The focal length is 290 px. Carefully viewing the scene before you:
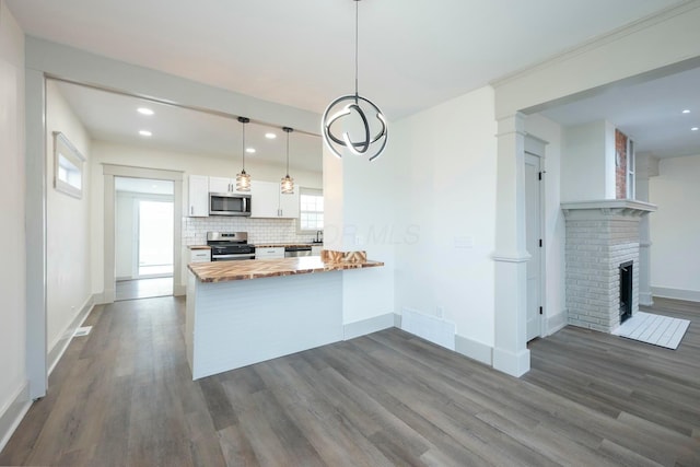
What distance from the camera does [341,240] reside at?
3430mm

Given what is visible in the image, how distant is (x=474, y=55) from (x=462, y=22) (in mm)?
449

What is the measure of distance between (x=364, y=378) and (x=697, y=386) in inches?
107

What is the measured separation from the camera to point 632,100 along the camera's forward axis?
318cm

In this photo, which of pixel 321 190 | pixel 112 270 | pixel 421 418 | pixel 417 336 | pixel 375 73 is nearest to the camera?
pixel 421 418

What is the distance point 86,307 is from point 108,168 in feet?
7.29

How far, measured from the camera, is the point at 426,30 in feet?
6.71

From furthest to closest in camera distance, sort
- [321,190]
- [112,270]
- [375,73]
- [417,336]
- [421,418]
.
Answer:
[321,190] → [112,270] → [417,336] → [375,73] → [421,418]

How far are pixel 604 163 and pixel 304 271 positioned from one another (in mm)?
3963

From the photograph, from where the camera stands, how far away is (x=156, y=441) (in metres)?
1.78

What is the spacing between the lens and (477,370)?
271 centimetres

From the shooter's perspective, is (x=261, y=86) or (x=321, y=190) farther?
(x=321, y=190)

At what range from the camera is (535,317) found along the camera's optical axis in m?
3.48

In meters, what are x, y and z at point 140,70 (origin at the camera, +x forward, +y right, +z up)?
(2.49, -1.77, 1.38)

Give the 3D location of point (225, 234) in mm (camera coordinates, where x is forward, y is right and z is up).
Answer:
(5789, -2438, -21)

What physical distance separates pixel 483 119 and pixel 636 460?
2.69 meters

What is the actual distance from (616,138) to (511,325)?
11.1 ft

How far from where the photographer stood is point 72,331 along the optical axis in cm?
349

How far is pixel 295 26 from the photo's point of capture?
6.64ft

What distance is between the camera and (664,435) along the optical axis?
185 centimetres

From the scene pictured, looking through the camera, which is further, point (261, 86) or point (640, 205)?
point (640, 205)

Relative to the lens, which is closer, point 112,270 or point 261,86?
point 261,86

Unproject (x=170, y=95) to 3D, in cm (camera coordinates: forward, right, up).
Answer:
(261, -159, 122)
